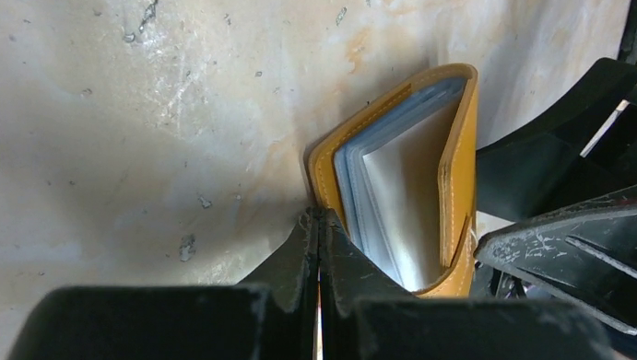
**How much distance lies between point (603, 180) and point (114, 41), point to point in centimeters? Round it. Digits only.**
22

**How much distance lies between point (487, 15) and point (629, 168), point to point in centimeters? Round it. Digits only.**
10

**How much distance lies between point (486, 273) and point (580, 231), point to point in centimeters? Round it. Digits only.**
21

